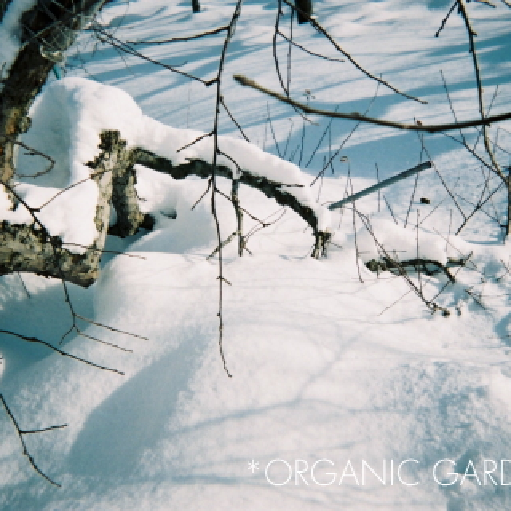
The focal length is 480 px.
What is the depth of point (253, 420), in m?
1.209
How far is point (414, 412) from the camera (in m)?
1.236
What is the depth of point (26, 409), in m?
1.322
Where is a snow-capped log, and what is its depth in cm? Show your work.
Pixel: (248, 181)
Edge pixels: (139, 149), (326, 225)
Span in the image = sqrt((326 - 139)^2 + (225 - 149)^2) = 202 px
Real span: about 80.0 cm
Distance = focal length * real span / span in the image = 480 * 80.0 / 202 = 190.1 cm
